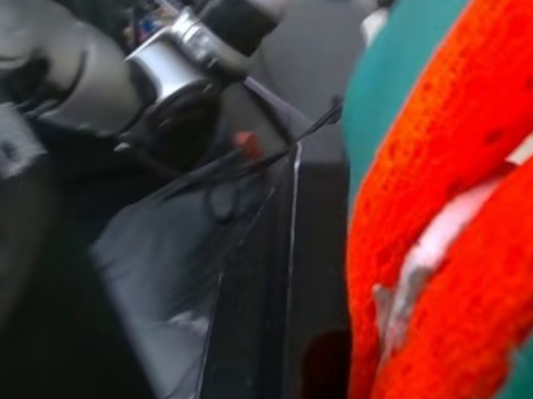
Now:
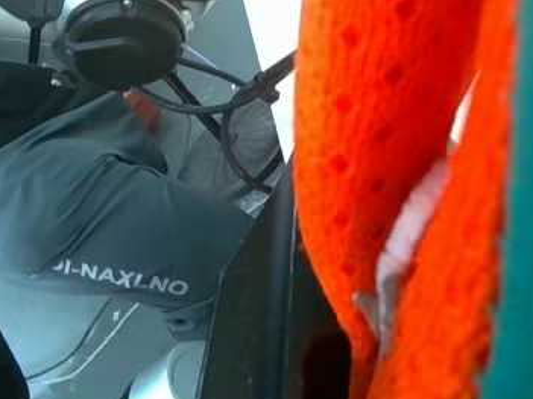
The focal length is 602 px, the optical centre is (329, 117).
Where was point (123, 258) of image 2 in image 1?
hidden
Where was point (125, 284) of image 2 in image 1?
hidden
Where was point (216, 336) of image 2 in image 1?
on the gripper
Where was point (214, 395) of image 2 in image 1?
on the gripper
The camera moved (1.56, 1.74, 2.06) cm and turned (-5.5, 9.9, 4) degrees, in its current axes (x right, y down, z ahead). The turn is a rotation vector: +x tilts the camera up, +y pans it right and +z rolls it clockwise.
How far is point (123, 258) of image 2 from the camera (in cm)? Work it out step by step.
Same point in image 1: hidden, so can't triangulate
Depth ≈ 67.7 cm
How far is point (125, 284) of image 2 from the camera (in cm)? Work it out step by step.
Same point in image 1: hidden, so can't triangulate
Depth ≈ 68.0 cm
